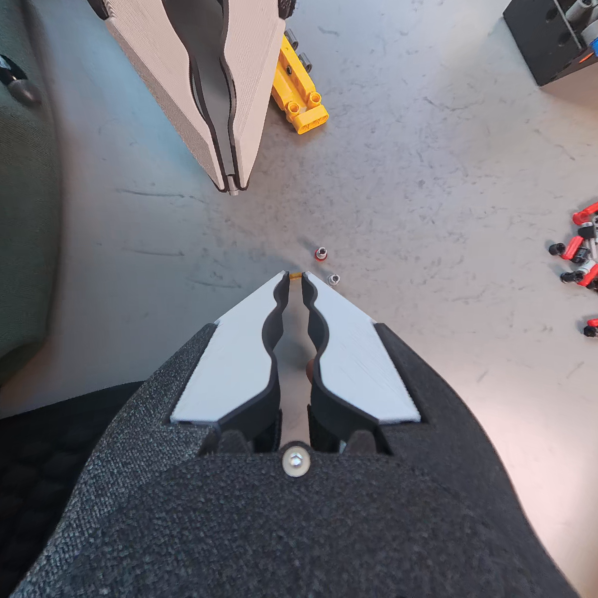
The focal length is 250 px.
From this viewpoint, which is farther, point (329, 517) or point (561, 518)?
point (561, 518)

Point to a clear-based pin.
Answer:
(333, 279)

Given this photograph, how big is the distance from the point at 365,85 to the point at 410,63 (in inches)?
1.35

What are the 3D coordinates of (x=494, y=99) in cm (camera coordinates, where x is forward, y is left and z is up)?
(16.6, -12.9, 13.2)

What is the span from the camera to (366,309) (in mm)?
158

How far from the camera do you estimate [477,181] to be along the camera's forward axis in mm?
163

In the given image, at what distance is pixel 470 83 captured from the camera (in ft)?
0.55

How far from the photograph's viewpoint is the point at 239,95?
10.3cm

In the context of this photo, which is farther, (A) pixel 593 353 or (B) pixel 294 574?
(A) pixel 593 353

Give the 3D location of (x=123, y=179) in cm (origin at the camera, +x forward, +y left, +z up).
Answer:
(15.8, 11.0, 7.5)

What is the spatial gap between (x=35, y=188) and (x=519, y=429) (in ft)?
1.05

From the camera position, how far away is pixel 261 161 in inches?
6.34

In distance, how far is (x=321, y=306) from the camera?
0.10m

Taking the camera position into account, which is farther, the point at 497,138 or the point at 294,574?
the point at 497,138

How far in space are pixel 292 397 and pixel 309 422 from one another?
0.060ft

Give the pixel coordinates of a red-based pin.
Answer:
(320, 254)

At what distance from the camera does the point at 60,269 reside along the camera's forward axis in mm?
155

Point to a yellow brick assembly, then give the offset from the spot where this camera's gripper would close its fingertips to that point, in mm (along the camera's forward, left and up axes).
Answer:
[299, 97], offset (7, 0, 114)

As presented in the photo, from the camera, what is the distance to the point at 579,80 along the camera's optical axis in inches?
6.61

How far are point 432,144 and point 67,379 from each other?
0.27m
